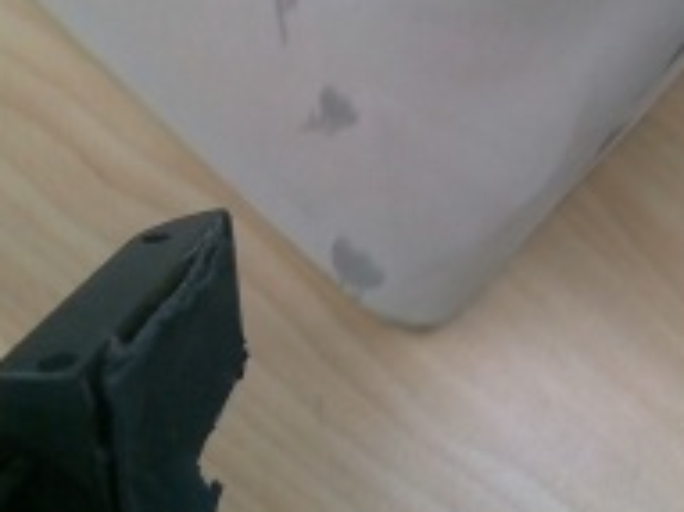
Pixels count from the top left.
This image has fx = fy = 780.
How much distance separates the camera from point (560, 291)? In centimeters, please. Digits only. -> 26.0
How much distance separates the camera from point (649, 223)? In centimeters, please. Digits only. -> 28.0
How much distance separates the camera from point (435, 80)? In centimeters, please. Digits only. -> 16.1
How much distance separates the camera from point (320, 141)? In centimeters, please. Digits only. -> 20.2
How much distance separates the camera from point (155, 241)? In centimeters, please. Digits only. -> 8.7
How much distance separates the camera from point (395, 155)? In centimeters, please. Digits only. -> 18.5
